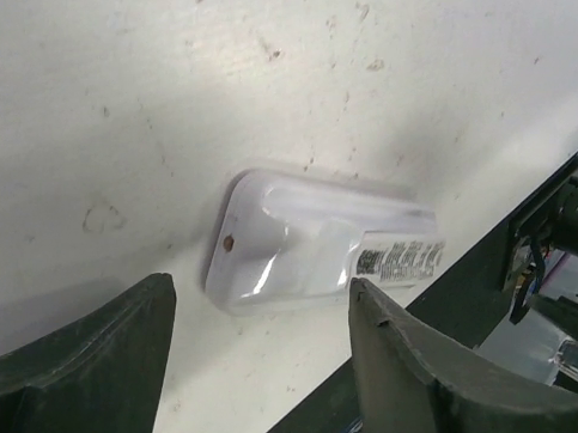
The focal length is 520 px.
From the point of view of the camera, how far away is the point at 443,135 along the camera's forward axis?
26.7 centimetres

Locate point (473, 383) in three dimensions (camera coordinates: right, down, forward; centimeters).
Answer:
(2.6, 2.4, 7.3)

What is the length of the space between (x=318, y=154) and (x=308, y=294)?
0.174 feet

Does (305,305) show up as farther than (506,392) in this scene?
Yes

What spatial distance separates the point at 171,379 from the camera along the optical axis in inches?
7.15

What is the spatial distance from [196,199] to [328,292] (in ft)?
0.219

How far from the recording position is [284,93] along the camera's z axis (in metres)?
0.173

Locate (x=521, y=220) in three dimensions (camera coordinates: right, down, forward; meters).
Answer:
(0.181, 0.003, 0.407)

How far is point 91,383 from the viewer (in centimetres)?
8.4

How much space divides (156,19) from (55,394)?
0.311 feet

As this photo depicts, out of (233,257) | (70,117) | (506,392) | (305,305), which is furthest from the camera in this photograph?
(305,305)

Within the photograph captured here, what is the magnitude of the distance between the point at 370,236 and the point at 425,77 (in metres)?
0.084

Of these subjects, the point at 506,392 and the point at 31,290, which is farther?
the point at 31,290

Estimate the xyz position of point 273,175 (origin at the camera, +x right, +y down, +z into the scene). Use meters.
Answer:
(-0.005, -0.014, 0.175)

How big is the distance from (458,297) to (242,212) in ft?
0.859

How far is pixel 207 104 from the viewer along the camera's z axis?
15.1 centimetres

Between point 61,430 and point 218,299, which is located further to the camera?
point 218,299

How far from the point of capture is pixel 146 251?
15.3cm

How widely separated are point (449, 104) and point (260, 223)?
14.2 centimetres

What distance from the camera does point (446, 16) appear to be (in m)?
0.230

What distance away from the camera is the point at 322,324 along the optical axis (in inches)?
9.72

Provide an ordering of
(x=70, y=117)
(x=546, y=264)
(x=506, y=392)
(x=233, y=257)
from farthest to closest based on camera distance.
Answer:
1. (x=546, y=264)
2. (x=233, y=257)
3. (x=70, y=117)
4. (x=506, y=392)

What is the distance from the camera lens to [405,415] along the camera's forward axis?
0.272 feet
